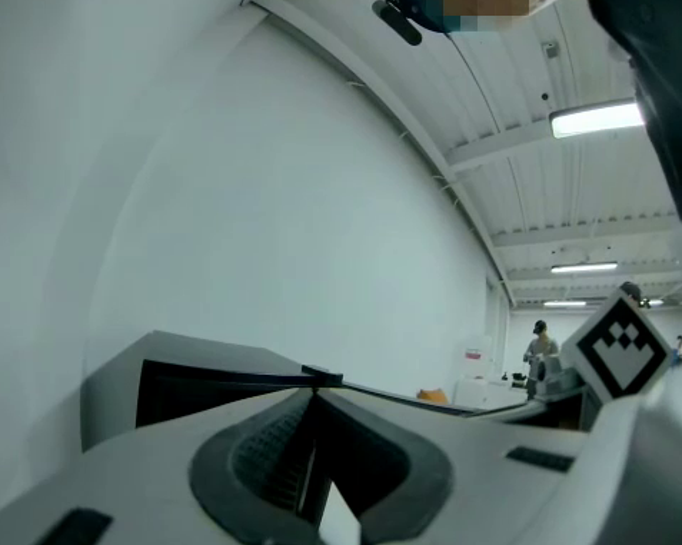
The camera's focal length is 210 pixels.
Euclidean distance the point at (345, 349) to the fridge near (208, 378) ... 74 centimeters
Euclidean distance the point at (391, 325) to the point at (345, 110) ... 134 centimeters
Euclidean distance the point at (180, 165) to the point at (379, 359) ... 128 centimeters
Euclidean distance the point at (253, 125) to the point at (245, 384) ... 94 centimeters
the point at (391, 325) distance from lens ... 125 centimeters
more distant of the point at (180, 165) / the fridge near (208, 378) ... The point at (180, 165)
